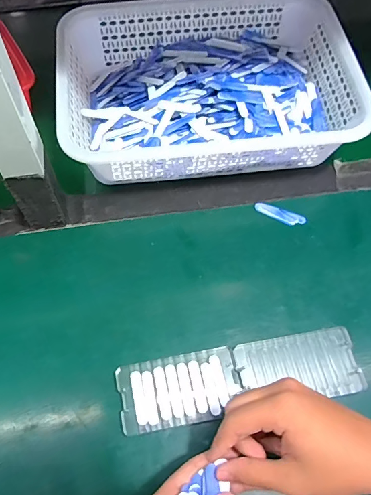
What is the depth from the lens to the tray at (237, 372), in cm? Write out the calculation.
Opposite edges: (121, 402), (355, 357)
Real size parallel to the image plane ≈ 24.4 cm
Size in pixels = sqrt((355 - 121)^2 + (402 - 357)^2) = 238 px
Focal length ≈ 370 px
Depth = focal length * real size / size in pixels = 370 * 24.4 / 238 = 37.9 cm
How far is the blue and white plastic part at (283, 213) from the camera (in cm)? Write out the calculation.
Opposite edges: (254, 206), (305, 224)
Real size parallel to the image plane ≈ 6.6 cm
Size in pixels = sqrt((305 - 254)^2 + (224 - 206)^2) = 54 px
Depth = focal length * real size / size in pixels = 370 * 6.6 / 54 = 45.2 cm
